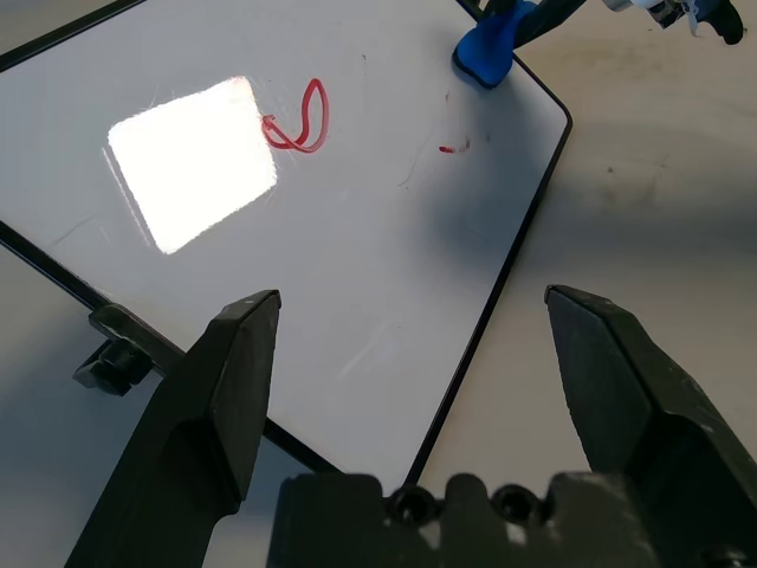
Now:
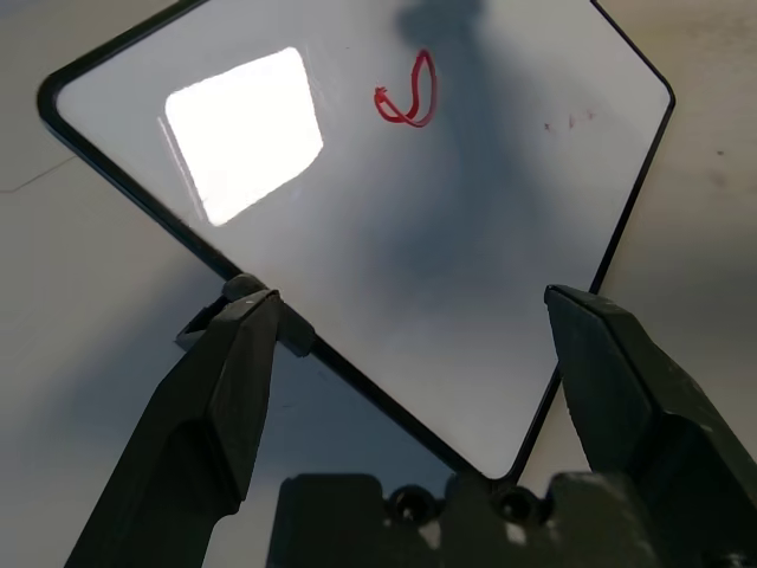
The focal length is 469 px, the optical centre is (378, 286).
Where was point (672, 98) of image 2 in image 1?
[569, 121]
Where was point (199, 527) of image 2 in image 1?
on the gripper
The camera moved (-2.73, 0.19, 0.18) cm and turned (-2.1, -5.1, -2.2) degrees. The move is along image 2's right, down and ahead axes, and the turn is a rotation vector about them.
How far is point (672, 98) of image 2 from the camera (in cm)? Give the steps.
In image 1: (569, 121)
Lens distortion: small
With the camera's turn undone = (569, 121) rotated by (2.1, 5.1, 2.2) degrees = (630, 103)
Shift in x = 630 - 672 = -42 px
Pixels from centre = 630 - 378 = 252 px
Depth = (focal length * move right - pixels from centre * move ahead) / shift = (469 * (-2.73) - 252 * 0.18) / (-42) = (-1280.37 - 45.36) / (-42) = -1325.73 / (-42) = 31.6 cm
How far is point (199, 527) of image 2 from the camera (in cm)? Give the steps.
In image 1: it moves with the camera, so can't triangulate
Depth ~ 7.8 cm
